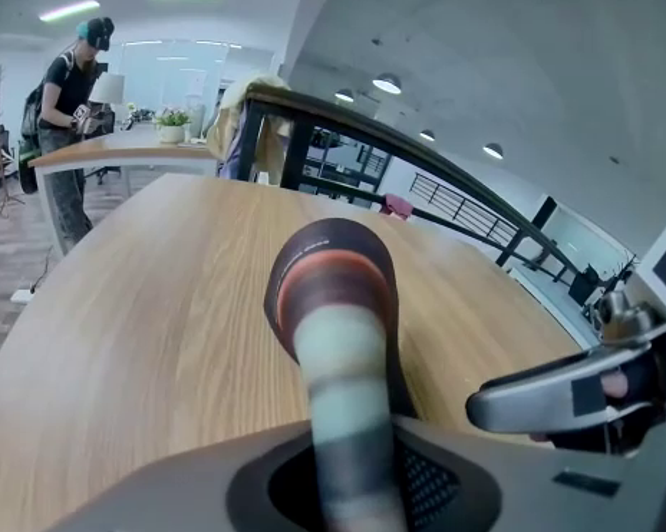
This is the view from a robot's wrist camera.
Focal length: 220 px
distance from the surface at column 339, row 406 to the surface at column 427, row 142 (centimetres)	736.4
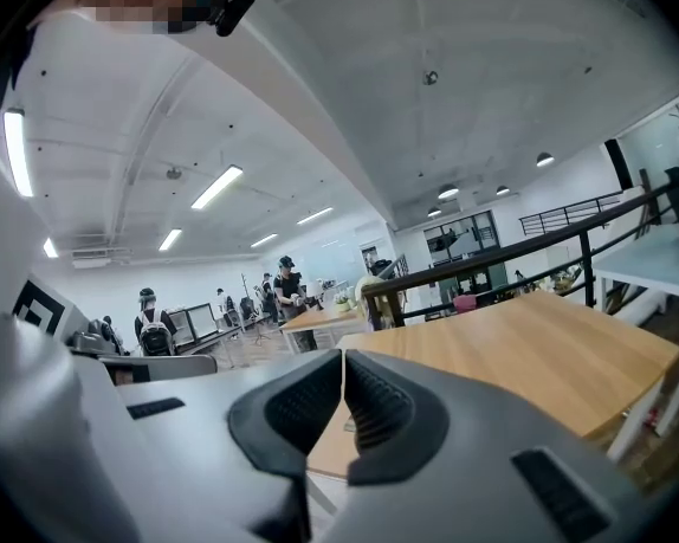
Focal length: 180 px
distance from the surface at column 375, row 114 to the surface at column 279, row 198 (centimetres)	340.5
